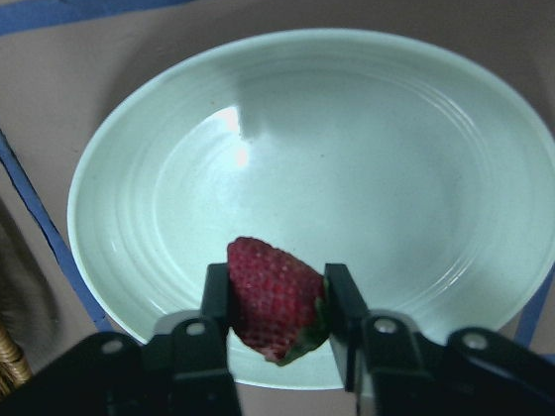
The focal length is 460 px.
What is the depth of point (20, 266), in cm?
24.1
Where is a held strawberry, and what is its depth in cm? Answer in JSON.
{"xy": [270, 309], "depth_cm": 13.4}
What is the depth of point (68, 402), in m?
0.086
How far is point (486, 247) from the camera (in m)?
0.199
